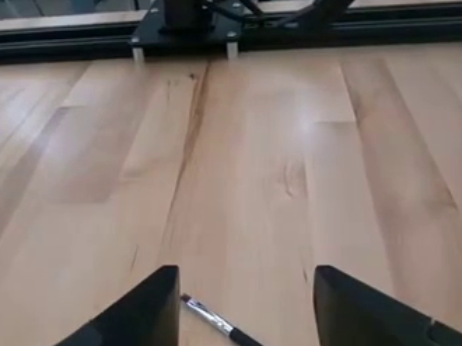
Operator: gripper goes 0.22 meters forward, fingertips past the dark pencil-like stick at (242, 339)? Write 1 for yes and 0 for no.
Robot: 1
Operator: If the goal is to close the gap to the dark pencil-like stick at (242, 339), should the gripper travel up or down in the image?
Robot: Down
